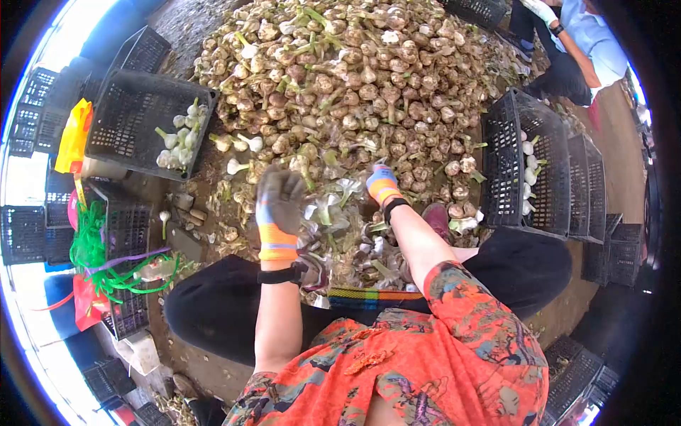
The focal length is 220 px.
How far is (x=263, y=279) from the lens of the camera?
34.1 cm

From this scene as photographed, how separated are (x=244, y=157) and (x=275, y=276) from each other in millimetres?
516

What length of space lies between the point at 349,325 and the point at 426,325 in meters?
0.162

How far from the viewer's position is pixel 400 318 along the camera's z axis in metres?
0.339

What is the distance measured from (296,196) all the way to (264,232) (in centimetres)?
10.5

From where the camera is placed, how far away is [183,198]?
2.370 ft

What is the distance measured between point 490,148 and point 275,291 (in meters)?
0.781

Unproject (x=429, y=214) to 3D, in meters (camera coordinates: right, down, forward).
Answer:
(0.303, 0.005, 0.607)

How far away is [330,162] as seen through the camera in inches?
25.02

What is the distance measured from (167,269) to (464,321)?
0.901m

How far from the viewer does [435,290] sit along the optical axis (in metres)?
0.261

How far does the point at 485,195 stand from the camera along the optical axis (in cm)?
61.1

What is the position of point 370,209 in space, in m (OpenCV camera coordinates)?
(0.129, -0.009, 0.670)

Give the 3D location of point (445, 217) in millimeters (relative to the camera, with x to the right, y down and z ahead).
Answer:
(355, 16, 599)

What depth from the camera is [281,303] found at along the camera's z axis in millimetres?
314

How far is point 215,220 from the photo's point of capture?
699mm

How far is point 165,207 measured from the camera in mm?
716
